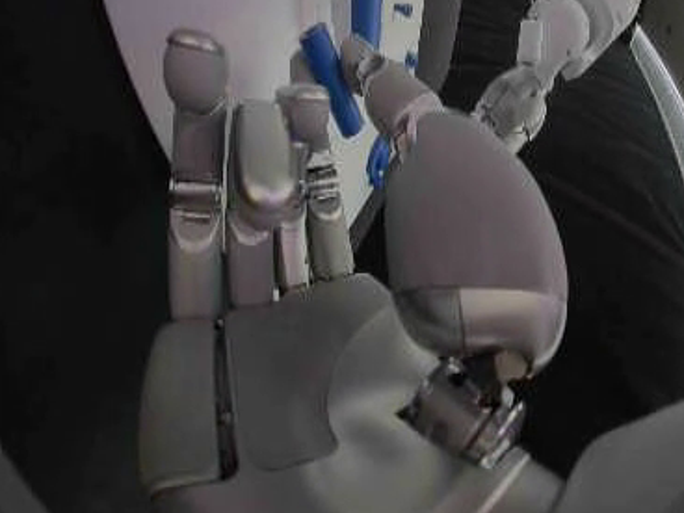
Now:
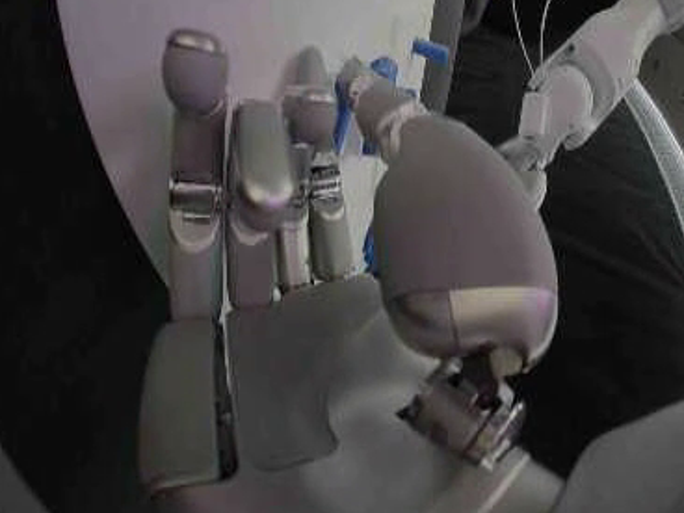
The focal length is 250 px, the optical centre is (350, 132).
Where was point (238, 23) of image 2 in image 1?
out of view
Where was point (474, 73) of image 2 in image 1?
[483, 22]
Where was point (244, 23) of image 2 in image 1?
out of view
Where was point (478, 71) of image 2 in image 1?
[487, 21]
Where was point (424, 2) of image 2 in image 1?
out of view
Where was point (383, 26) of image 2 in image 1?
out of view
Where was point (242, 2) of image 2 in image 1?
out of view
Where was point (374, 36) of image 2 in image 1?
out of view
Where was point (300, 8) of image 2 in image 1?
out of view
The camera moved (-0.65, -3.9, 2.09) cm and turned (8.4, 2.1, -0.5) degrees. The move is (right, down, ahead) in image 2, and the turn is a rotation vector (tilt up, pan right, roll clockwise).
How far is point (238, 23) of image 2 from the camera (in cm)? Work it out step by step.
Same point in image 1: out of view, so can't triangulate
Depth by eye ≈ 9.7 cm
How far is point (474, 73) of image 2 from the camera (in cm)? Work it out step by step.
Same point in image 1: (483, 22)
Lens distortion: too large to triangulate
Depth by eye ≈ 182.9 cm
